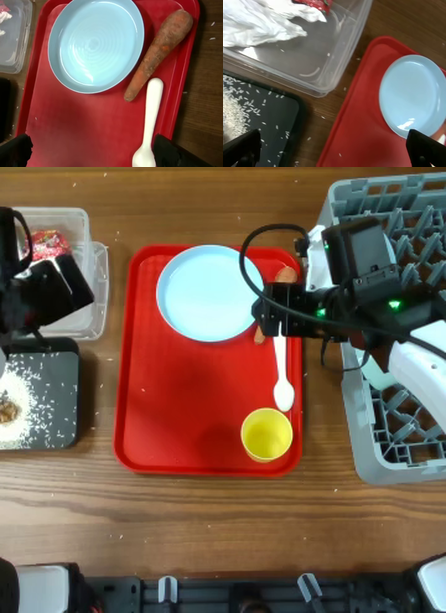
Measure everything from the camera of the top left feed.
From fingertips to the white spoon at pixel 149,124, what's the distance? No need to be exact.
16 centimeters
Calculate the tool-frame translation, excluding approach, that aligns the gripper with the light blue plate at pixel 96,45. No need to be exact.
right by 1 centimeter, up by 2 centimeters
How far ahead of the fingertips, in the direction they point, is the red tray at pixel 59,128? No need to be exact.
18 centimeters
